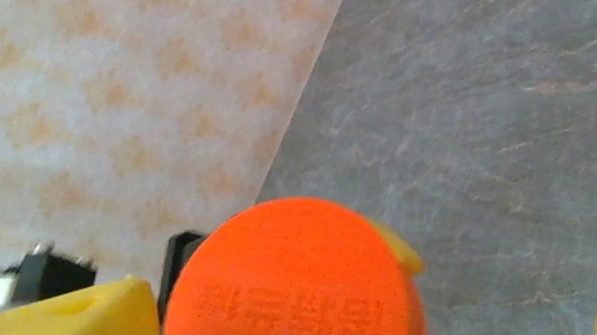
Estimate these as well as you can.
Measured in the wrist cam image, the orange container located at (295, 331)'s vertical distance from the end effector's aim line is 0.5 inches down.
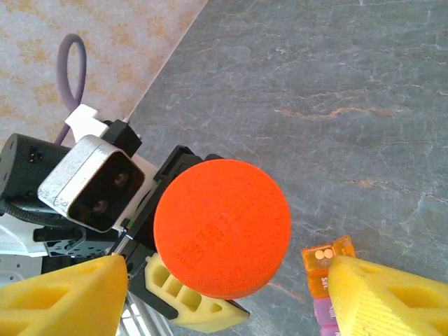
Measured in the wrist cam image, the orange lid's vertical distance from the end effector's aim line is 0.6 inches up.
